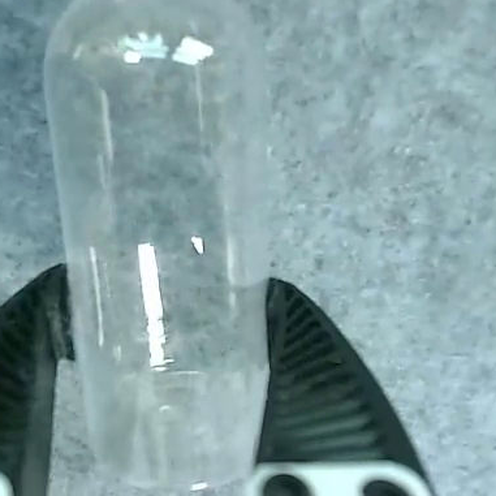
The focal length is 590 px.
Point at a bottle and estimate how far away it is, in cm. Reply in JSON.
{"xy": [155, 86], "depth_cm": 11.9}
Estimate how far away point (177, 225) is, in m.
0.127
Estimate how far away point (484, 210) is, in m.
0.144
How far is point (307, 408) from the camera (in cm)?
8.9
